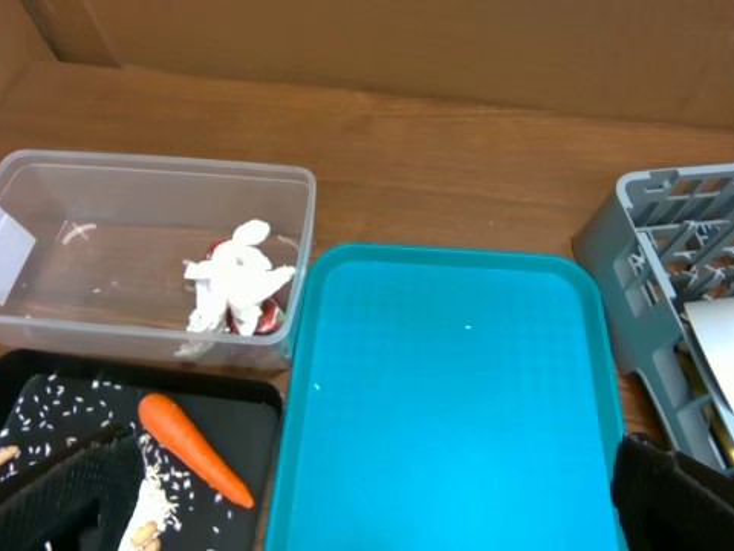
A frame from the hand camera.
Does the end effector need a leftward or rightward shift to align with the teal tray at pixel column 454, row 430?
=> right
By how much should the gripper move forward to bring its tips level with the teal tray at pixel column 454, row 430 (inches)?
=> 10.8 in
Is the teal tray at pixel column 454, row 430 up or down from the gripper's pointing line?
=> down
